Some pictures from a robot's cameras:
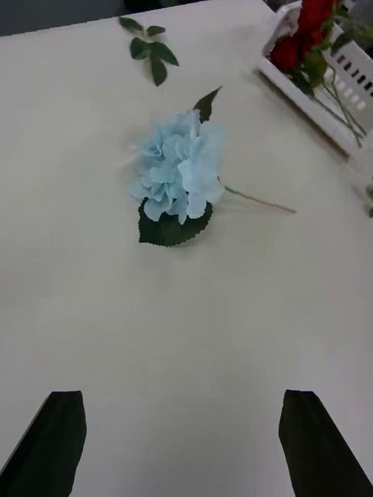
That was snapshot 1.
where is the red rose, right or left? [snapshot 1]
Right.
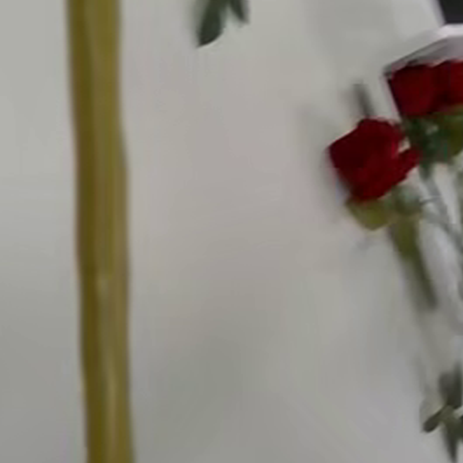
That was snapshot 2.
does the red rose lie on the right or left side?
Right.
